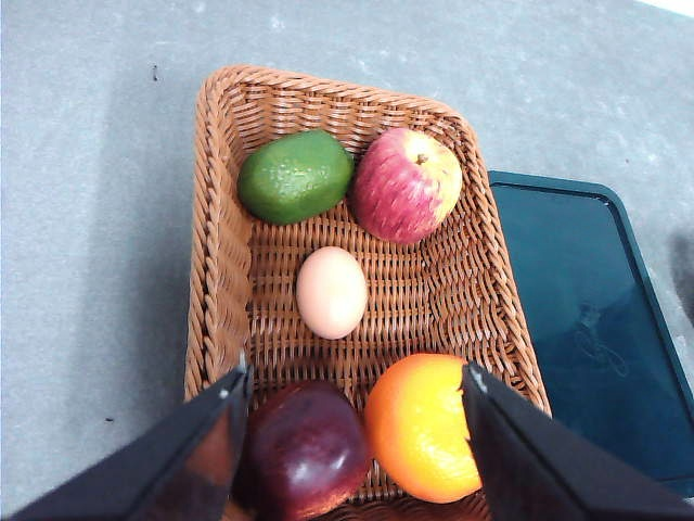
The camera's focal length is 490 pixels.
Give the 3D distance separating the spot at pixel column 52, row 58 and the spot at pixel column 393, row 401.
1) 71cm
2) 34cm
2)

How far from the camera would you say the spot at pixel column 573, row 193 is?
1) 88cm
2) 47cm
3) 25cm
2)

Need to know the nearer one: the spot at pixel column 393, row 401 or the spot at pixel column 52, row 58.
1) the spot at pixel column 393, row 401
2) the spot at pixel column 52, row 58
1)

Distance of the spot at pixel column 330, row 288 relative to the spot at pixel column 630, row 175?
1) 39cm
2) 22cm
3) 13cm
1)

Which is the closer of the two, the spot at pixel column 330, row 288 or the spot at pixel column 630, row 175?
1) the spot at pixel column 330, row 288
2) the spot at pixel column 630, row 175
1)

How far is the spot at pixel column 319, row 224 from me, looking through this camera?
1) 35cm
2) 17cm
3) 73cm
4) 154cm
1)

